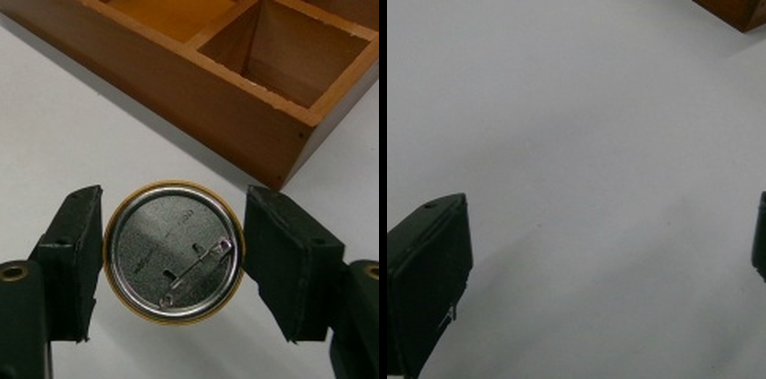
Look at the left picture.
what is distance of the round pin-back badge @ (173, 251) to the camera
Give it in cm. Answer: The camera is 9.1cm from the round pin-back badge @ (173, 251).
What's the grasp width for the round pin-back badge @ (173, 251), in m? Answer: Around 0.036m, I'd say.
